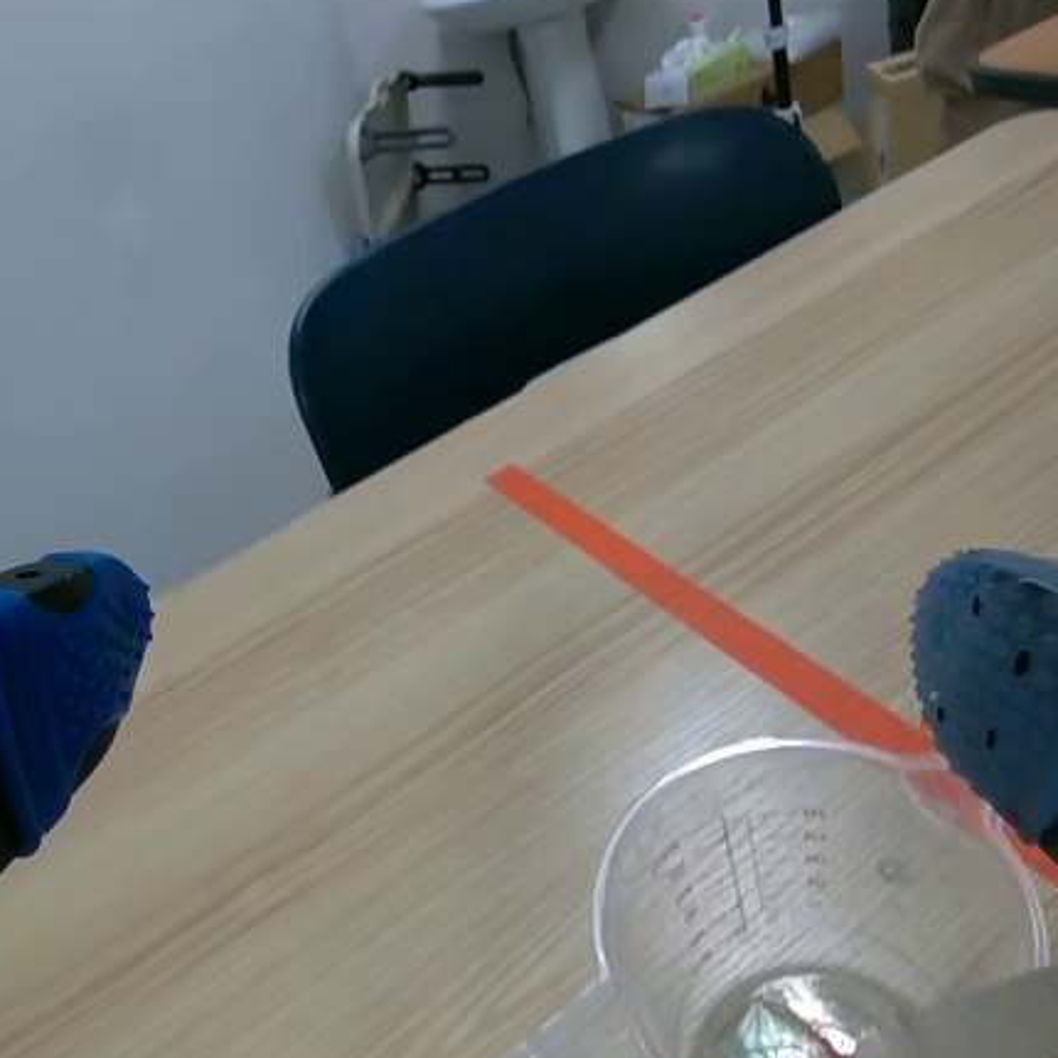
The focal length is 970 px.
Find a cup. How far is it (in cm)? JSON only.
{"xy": [788, 904], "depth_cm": 27.8}
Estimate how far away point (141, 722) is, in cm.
46.3
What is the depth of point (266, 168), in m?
2.013
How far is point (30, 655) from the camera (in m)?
0.093
